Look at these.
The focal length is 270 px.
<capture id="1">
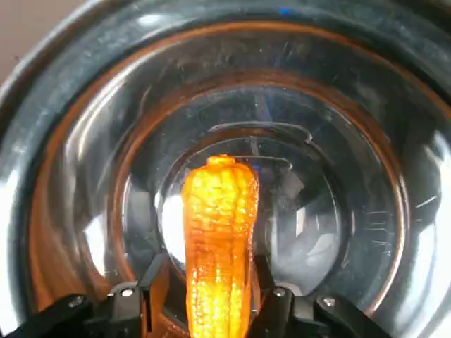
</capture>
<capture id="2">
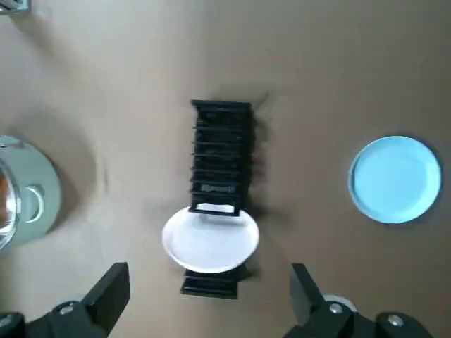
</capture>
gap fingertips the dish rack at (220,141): 43.5 centimetres.
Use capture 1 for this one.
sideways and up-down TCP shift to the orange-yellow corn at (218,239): 0.4 centimetres right, 1.9 centimetres up.
